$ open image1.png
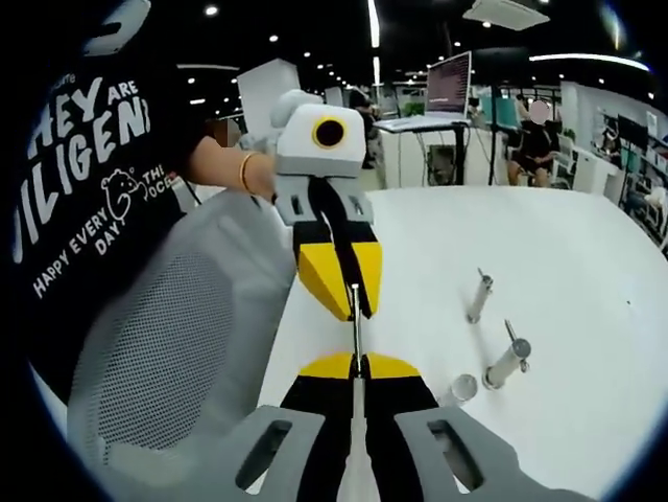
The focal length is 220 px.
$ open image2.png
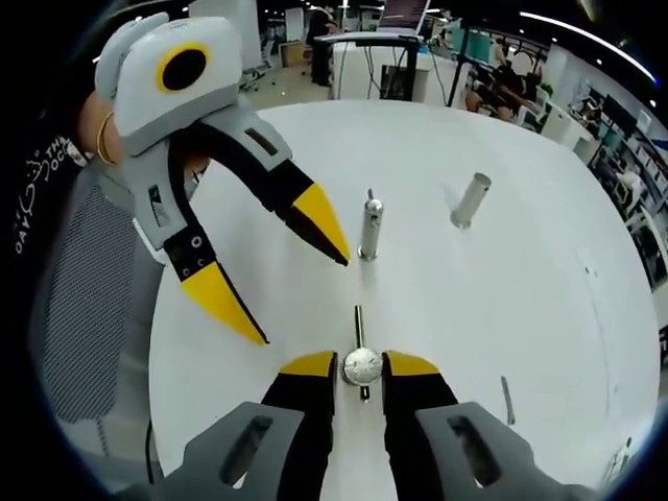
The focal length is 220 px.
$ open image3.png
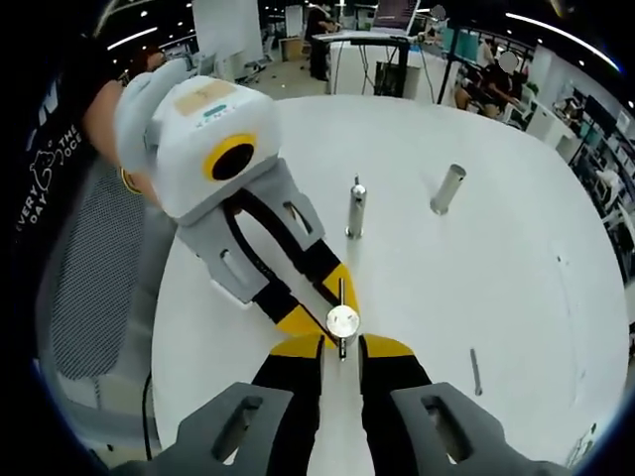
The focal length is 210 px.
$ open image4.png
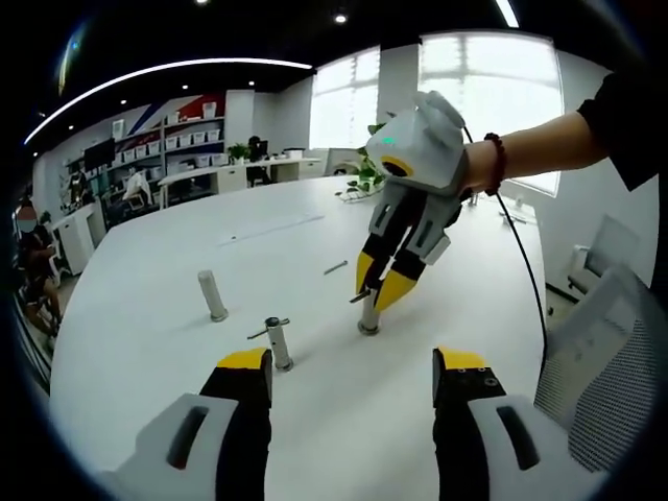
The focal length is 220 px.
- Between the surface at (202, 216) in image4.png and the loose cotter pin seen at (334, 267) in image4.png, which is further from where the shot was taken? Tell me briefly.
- The surface at (202, 216) in image4.png is more distant.
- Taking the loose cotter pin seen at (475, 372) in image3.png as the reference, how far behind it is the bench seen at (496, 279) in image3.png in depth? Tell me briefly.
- Estimated 1.9 in.
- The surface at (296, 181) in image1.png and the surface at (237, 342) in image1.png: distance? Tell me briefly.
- They're about 9.1 in apart.
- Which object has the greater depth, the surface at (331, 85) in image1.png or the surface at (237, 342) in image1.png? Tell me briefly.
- The surface at (331, 85) in image1.png, I'd say.
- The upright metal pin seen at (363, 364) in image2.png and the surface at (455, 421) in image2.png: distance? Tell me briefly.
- Just about 2.2 in.
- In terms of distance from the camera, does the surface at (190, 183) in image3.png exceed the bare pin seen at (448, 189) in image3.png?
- no
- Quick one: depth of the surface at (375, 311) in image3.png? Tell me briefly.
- Around 7.0 in.
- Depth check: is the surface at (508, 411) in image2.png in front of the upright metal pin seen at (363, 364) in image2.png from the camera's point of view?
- no
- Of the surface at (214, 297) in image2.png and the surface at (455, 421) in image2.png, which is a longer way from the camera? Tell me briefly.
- My answer is the surface at (214, 297) in image2.png.
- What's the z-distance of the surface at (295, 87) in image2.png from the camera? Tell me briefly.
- The depth is 103.0 in.
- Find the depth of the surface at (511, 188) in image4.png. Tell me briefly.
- It's about 68.2 in away.
